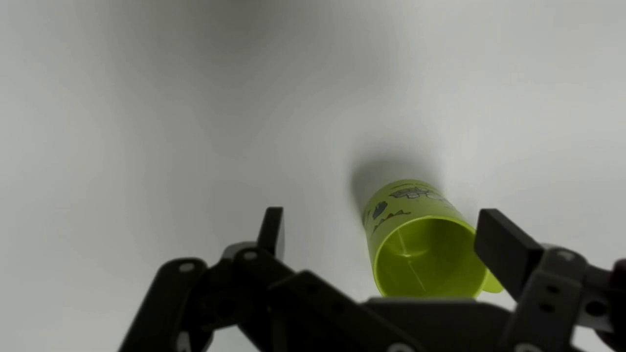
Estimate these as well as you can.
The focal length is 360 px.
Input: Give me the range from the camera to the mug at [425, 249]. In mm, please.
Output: Close to 341 mm.
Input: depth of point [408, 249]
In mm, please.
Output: Estimated at 345 mm.
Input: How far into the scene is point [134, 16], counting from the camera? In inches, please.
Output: Estimated at 12.3 in.
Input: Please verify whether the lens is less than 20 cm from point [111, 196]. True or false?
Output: False
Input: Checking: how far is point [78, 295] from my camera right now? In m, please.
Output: 0.399 m or so.
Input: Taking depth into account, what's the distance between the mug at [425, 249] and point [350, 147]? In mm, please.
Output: roughly 120 mm
